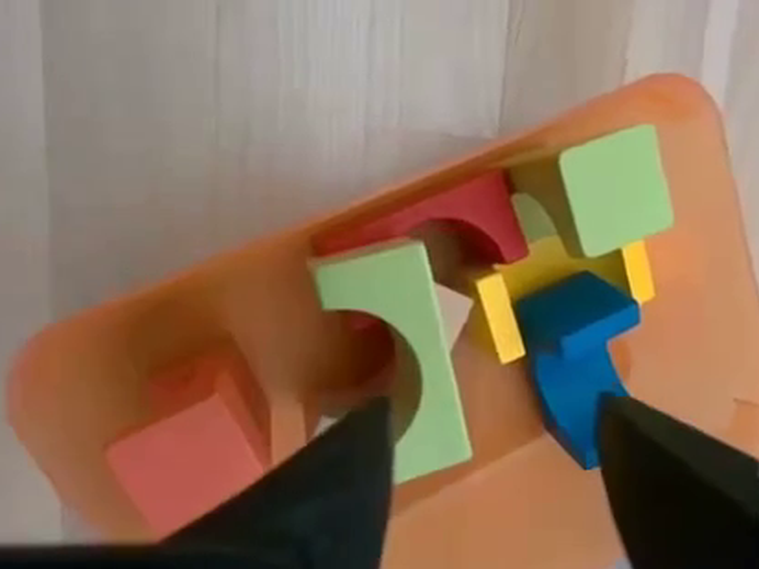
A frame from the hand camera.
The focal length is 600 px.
Determine the lateral and vertical displacement of the end effector required to align it with the pink-red cube @ 184,450 in the tool frame.
Answer: 7.1 cm to the left and 2.1 cm down.
State whether the orange tray @ 92,369 appears left or right of the gripper.
Answer: From what I can see, left.
